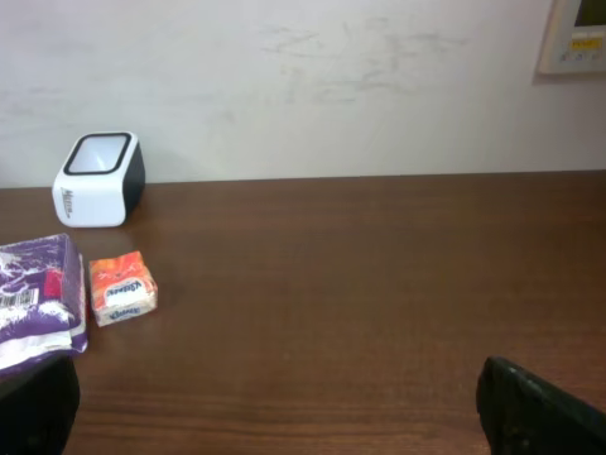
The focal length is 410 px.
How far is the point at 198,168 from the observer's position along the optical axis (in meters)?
0.625

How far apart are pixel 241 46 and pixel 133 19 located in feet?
0.480

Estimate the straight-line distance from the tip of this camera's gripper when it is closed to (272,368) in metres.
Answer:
0.229

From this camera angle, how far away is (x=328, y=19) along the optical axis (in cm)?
53.1

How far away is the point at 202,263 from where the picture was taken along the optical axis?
17.14 inches

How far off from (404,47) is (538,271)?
32.6cm

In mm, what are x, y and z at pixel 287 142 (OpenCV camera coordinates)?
(-24, -127, 609)

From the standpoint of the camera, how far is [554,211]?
20.67 inches

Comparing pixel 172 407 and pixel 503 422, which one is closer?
pixel 503 422

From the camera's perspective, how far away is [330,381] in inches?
11.88

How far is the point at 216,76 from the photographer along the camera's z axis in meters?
0.560

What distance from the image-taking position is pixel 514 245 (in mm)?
459

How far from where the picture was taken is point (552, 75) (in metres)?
0.572

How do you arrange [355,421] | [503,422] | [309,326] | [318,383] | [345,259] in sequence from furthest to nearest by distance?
1. [345,259]
2. [309,326]
3. [318,383]
4. [355,421]
5. [503,422]

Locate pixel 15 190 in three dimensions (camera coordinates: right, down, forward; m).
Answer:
(-0.459, -0.060, 0.620)

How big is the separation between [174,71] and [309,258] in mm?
331

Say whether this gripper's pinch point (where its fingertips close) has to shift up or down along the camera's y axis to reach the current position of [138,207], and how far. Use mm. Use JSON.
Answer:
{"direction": "up", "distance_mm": 62}

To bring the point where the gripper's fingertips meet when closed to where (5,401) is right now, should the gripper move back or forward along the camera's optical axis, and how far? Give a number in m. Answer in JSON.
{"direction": "back", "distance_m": 0.027}

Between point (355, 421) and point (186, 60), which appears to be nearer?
point (355, 421)

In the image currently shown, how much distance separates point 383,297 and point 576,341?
0.152 metres

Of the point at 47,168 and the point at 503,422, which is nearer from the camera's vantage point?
the point at 503,422

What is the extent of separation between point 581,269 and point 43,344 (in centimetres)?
48.9

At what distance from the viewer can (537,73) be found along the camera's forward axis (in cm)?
57.1

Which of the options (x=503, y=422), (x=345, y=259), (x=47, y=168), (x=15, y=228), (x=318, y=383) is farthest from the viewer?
(x=47, y=168)

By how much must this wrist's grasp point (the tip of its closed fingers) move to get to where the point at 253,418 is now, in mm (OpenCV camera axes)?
(-27, 95, 179)

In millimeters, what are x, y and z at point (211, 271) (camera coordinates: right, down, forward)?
(-96, 46, 423)

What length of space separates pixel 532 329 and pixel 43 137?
669mm
